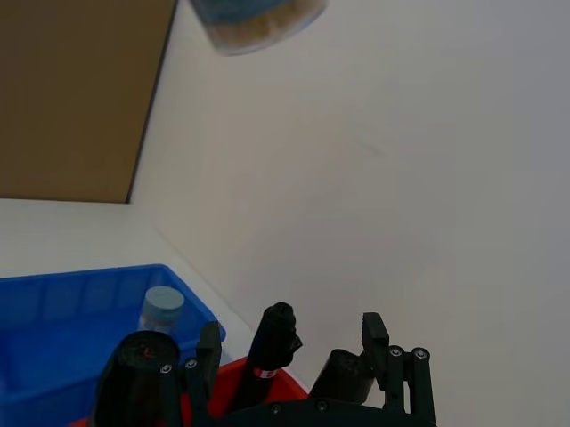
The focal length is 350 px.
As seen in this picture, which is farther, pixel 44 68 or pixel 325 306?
pixel 44 68

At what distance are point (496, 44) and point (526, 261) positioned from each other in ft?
0.715

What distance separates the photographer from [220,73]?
0.633 metres

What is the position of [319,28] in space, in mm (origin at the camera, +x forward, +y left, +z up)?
(491, -51, 261)

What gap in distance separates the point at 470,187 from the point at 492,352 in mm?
169

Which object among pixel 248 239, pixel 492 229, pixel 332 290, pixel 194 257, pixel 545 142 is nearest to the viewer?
pixel 545 142

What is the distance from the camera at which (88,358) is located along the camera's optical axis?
1.390 feet

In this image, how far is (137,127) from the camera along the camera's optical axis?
0.785 meters

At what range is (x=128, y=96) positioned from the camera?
0.737m

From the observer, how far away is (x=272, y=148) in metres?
0.553

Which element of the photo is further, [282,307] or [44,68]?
[44,68]

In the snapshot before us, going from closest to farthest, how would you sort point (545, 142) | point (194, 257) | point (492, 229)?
point (545, 142), point (492, 229), point (194, 257)

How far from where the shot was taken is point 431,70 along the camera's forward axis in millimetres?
392

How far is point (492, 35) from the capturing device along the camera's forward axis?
0.351 meters

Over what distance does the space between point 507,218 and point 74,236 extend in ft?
2.243

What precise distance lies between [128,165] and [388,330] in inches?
26.41

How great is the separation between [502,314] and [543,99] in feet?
0.685

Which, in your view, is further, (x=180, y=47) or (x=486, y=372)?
(x=180, y=47)

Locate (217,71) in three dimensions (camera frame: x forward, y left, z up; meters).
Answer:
(0.639, 0.120, 0.261)

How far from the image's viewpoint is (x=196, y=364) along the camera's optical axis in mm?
134

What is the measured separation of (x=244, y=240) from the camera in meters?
0.597

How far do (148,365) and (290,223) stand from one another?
318 millimetres

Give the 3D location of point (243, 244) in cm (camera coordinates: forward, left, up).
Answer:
(59.9, 6.7, -5.2)
